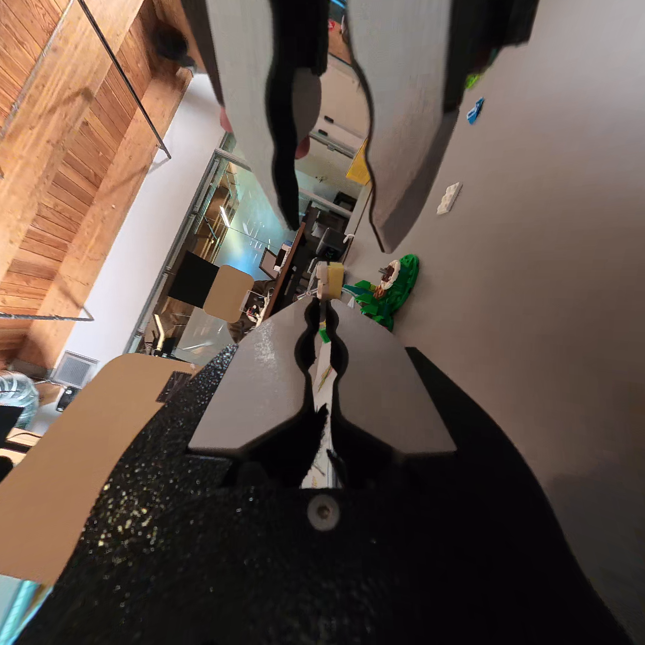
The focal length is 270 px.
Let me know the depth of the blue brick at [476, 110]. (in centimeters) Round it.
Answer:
25 centimeters
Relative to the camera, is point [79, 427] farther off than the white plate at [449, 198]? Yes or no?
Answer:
yes
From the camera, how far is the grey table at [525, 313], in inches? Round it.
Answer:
5 inches
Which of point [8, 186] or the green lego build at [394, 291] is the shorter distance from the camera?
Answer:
the green lego build at [394, 291]
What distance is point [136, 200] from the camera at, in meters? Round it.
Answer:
3.63 meters
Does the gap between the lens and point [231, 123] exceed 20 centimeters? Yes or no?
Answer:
no
